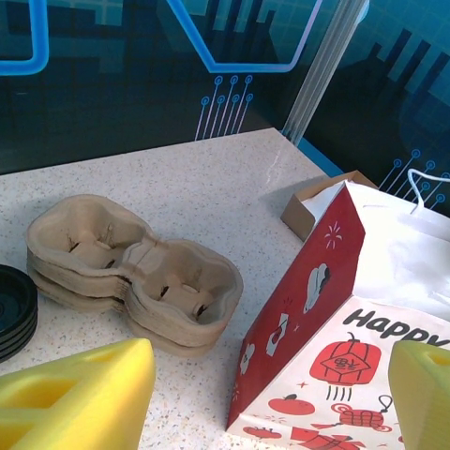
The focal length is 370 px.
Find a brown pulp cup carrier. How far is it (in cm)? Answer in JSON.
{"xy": [96, 258], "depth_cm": 39.3}
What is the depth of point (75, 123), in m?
0.517
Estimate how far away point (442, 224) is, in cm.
28.8
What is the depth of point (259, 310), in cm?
48.9
